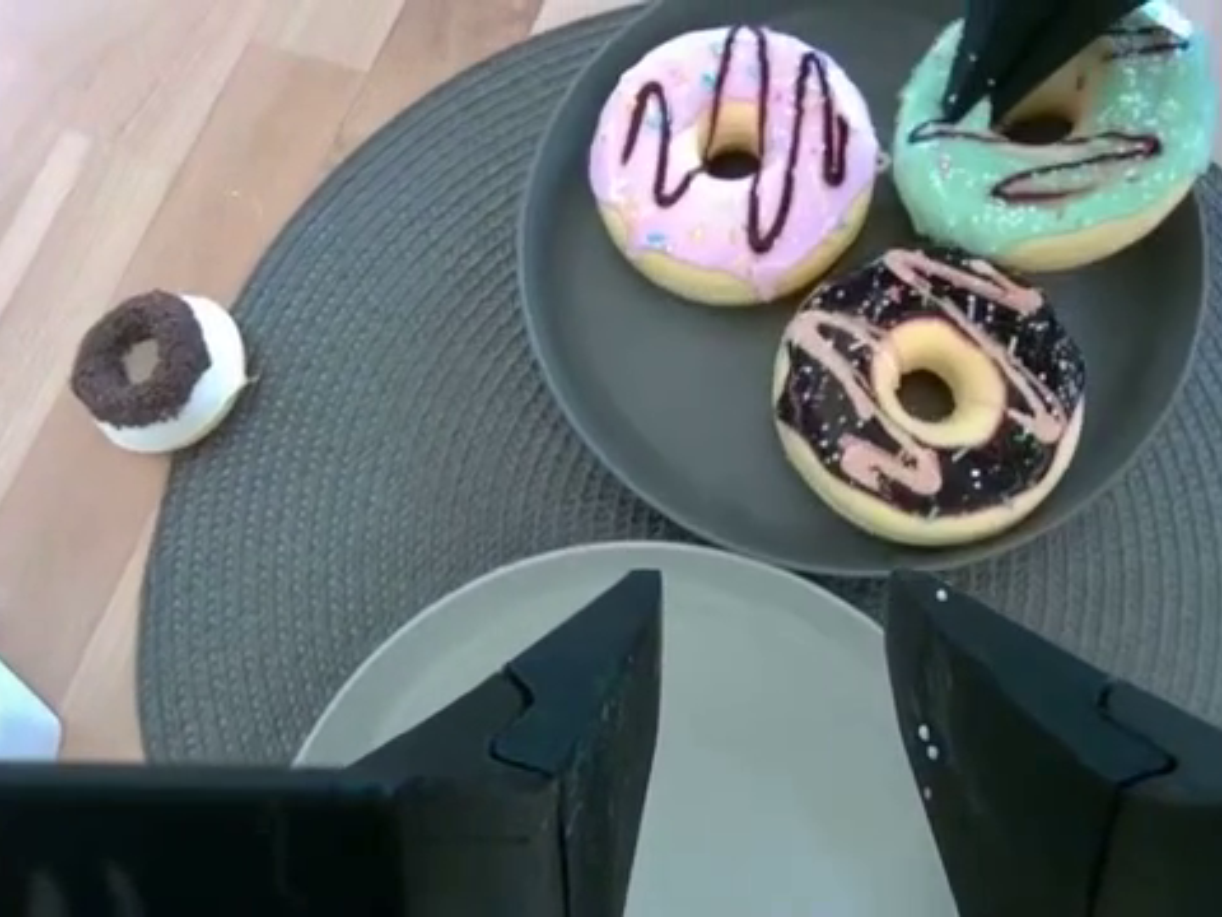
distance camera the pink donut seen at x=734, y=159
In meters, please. Roughly 0.240 meters
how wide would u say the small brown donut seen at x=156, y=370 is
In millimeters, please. Roughly 47 millimeters
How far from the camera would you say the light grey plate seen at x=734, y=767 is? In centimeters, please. Roughly 21.7 centimeters
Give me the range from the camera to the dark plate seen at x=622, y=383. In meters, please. Roughly 0.240 meters
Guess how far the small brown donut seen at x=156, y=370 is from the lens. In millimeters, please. Roughly 231 millimeters
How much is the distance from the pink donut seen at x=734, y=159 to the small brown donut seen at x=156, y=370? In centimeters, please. Roughly 17.5 centimeters
